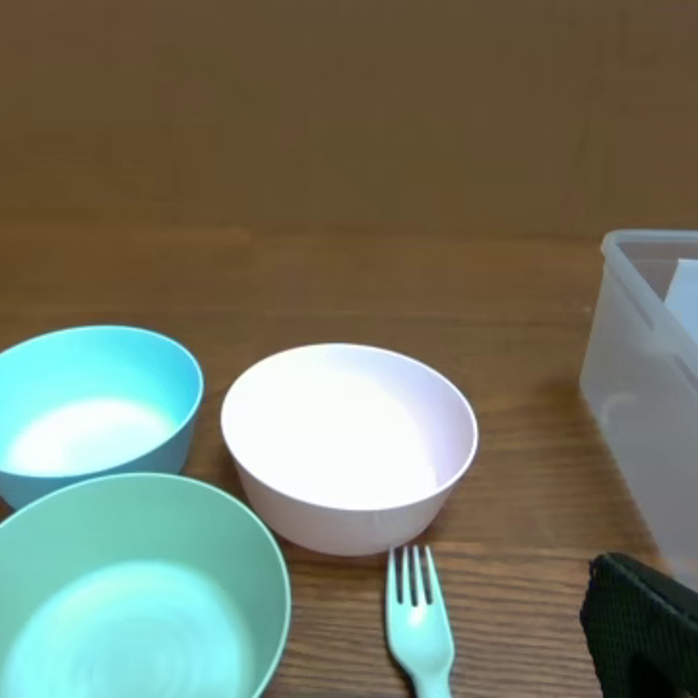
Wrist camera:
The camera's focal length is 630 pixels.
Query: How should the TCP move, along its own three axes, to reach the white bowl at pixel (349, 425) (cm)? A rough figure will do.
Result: 4 centimeters to the right, 12 centimeters down and 22 centimeters forward
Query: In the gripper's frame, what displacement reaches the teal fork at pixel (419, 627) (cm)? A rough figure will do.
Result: 5 centimeters to the right, 13 centimeters down and 10 centimeters forward
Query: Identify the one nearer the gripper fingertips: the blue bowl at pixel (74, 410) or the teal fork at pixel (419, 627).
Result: the teal fork
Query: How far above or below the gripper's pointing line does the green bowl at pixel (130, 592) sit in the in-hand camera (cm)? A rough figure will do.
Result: 13 centimeters down
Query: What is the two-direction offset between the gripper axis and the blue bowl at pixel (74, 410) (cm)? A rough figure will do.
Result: 12 centimeters to the left and 12 centimeters down
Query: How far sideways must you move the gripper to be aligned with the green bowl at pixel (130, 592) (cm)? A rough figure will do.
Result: 6 centimeters to the left
